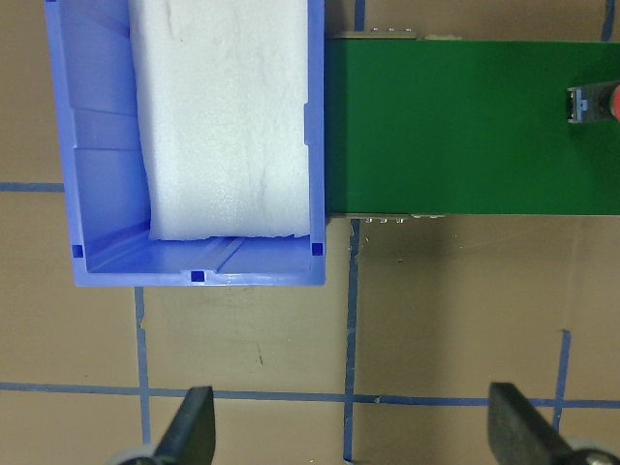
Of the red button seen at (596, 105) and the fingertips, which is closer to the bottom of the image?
The fingertips are closer to the bottom edge than the red button seen at (596, 105).

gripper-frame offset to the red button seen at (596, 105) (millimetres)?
It's 215 millimetres right, 138 millimetres up and 220 millimetres forward in the gripper's frame.

